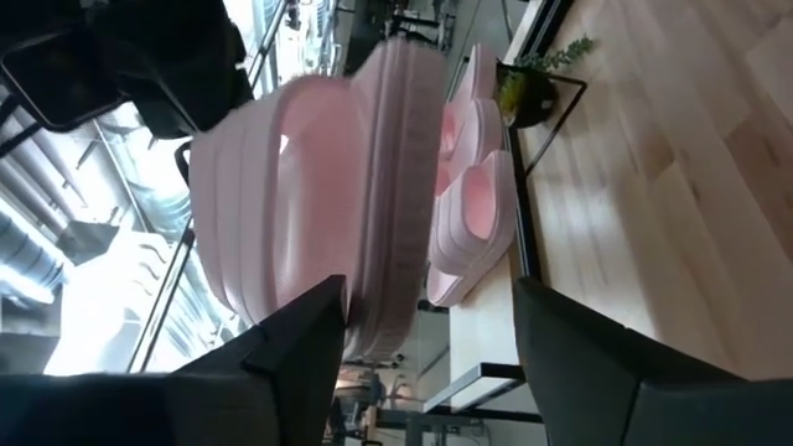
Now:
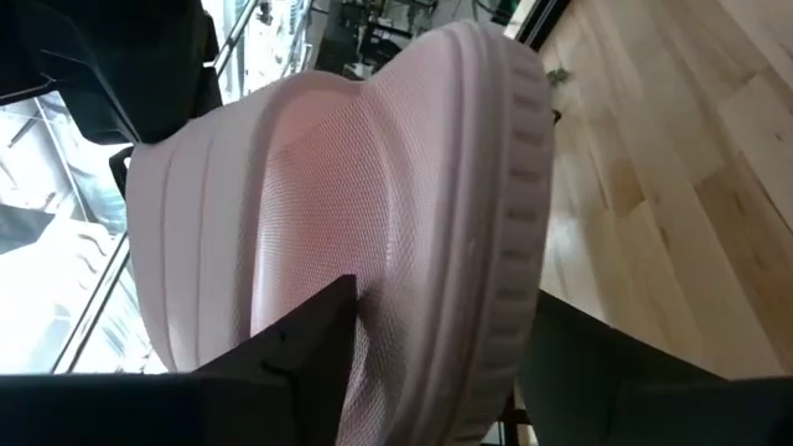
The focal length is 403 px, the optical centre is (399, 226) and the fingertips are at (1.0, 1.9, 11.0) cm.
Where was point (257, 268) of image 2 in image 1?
[283, 240]
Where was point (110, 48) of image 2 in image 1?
[166, 65]
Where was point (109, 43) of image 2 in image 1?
[165, 61]
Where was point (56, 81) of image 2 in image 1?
[129, 94]
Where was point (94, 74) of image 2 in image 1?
[159, 86]
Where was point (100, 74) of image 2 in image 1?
[163, 85]
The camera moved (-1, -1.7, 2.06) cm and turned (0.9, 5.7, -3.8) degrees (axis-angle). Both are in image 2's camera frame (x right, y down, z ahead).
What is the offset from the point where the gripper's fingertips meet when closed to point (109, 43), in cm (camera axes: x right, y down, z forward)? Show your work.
In image 1: (165, 61)
Lens distortion: too large to triangulate
Depth by eye ≈ 14.3 cm
Right of the camera ≈ -10.4 cm
Down from the camera ≈ -6.6 cm
Offset = (right, down, depth) − fingertips = (-10.4, -6.6, 14.3) − (1.0, 1.9, 11.0) = (-11.4, -8.5, 3.3) cm
Between the fingers? no
